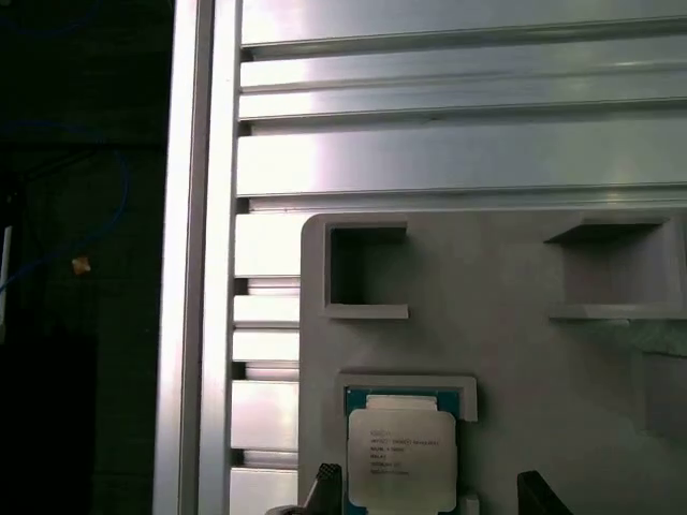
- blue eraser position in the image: No blue eraser visible
- camera-to-surface at (174, 274) distance (centimeters): 20.1
- camera depth of the surface at (406, 270) (centimeters): 18.8
- cpu pixel: (403, 450)
